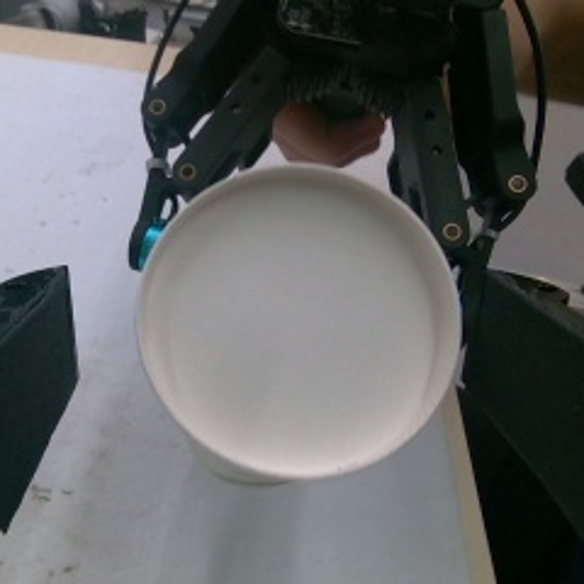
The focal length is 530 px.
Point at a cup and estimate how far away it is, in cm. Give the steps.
Location: (298, 317)
Opposite edges: (229, 181), (369, 462)
Size in pixels = √((369 − 229)² + (462 − 181)²) = 314 px
Physical size ≈ 5.5 cm
Distance = focal length × physical size / size in pixels = 530 × 5.5 / 314 = 9.3 cm
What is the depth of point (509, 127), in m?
0.149
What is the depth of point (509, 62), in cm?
14.5
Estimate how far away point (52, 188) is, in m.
0.337
